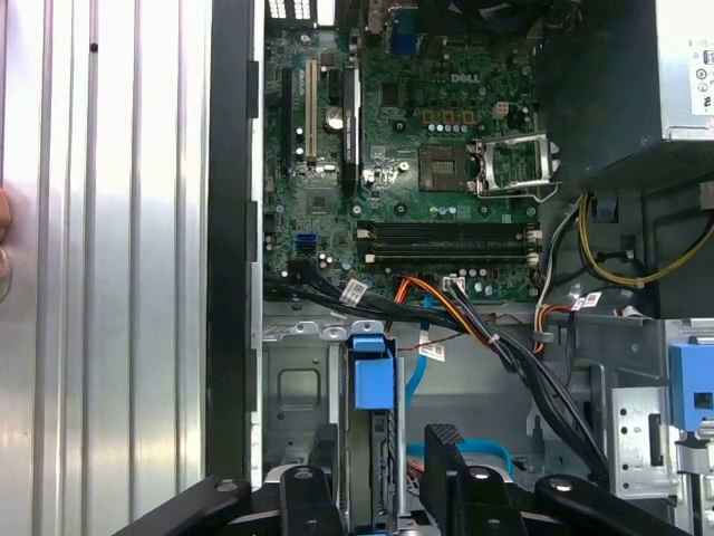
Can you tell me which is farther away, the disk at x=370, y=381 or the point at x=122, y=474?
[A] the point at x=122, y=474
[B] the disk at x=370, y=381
A
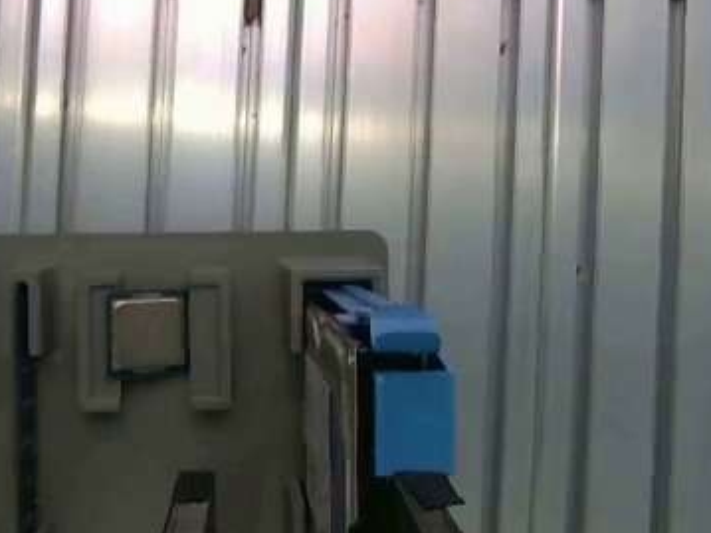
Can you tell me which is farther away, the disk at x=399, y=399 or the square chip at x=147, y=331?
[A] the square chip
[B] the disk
A
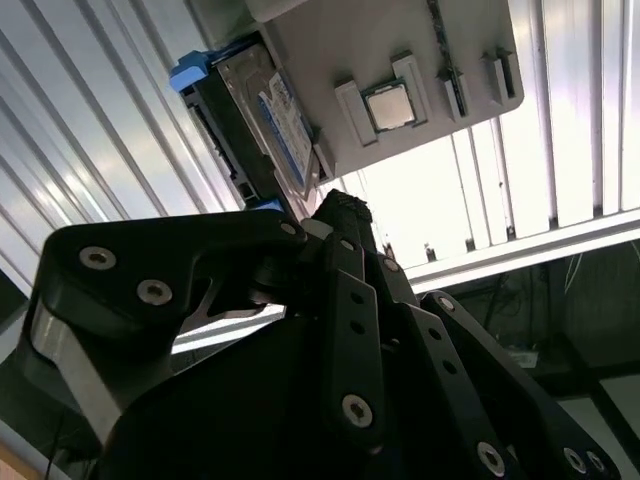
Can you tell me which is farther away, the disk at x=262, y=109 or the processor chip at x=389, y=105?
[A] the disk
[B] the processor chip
B
